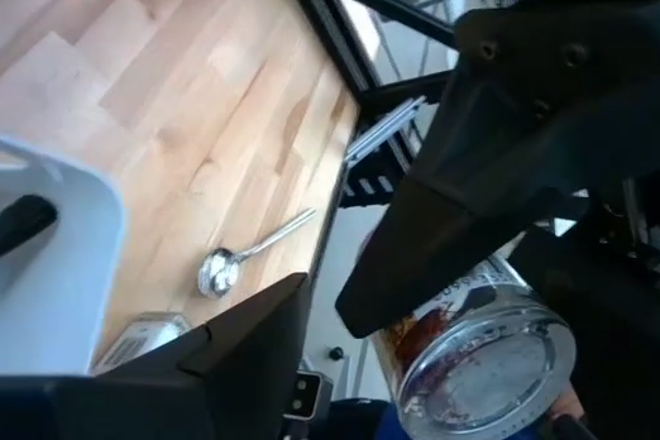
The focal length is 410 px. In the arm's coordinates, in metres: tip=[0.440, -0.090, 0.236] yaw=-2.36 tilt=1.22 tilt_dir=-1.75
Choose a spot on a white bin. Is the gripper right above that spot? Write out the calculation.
White bin: at (48, 282)
Where the gripper would land: left of the image
Error right in the image ~ 0.015 m
Error up in the image ~ 0.006 m
Image right, in the arm's axes = (cos(yaw), sin(yaw)) = (cos(-2.36), sin(-2.36)) = (-0.710, -0.704)
Image up, in the arm's axes = (-sin(yaw), cos(yaw)) = (0.704, -0.710)
Move = error right * image right + error up * image up = 0.015 * (-0.710, -0.704) + 0.006 * (0.704, -0.710) = (-0.006, -0.015) m
Target = tip + move = (0.440, -0.090) + (-0.006, -0.015) = (0.434, -0.105) m
Length of the move = sqrt((-0.006)**2 + (-0.015)**2) = 0.016 m
Lined up (within 0.02 m)? 0.016 < 0.02, so yes
